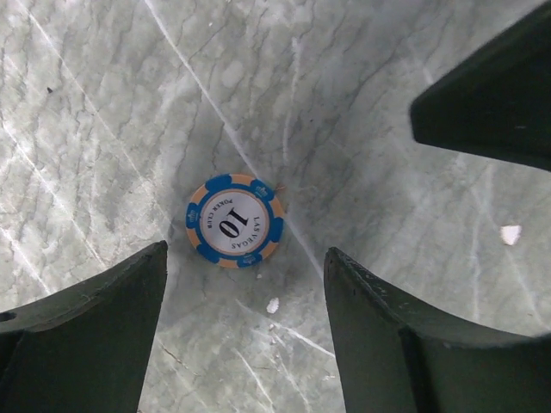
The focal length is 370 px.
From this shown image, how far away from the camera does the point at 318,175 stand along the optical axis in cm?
15.2

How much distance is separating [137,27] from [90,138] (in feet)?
0.15

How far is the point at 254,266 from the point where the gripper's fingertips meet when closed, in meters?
0.01

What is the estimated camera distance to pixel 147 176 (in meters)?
0.15

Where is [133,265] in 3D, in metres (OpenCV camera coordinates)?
(-0.044, 0.018, 0.114)

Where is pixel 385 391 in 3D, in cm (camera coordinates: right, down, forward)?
(2.3, 3.9, 7.8)

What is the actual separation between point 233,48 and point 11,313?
0.11m

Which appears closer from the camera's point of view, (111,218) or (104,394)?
(104,394)

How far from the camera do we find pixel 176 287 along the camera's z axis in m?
0.16

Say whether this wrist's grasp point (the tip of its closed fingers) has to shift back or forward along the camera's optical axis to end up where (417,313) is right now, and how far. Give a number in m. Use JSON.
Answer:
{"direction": "back", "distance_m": 0.066}

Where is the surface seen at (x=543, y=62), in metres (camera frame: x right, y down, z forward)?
(0.045, -0.024, 0.064)

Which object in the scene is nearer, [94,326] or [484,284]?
[94,326]

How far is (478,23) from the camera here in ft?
0.46

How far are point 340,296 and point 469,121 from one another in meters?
0.06

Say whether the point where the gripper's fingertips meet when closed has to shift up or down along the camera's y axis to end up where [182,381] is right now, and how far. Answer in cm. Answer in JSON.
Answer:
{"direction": "down", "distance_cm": 6.5}

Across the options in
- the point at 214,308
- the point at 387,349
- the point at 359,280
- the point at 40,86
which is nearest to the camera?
the point at 387,349

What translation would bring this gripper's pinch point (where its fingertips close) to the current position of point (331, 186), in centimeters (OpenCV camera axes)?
(3.5, -2.7, 0.4)

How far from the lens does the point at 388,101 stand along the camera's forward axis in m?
0.15

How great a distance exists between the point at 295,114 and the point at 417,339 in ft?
0.33

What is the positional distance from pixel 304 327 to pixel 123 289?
0.09 meters

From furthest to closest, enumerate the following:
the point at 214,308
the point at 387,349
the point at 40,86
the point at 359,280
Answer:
the point at 214,308
the point at 40,86
the point at 359,280
the point at 387,349

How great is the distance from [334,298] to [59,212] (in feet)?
0.38

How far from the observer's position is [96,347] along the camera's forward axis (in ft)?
0.27

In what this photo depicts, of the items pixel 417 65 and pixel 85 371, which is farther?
pixel 417 65

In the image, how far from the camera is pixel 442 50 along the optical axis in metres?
0.14

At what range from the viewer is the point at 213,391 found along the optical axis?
175 mm

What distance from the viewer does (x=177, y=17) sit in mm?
134
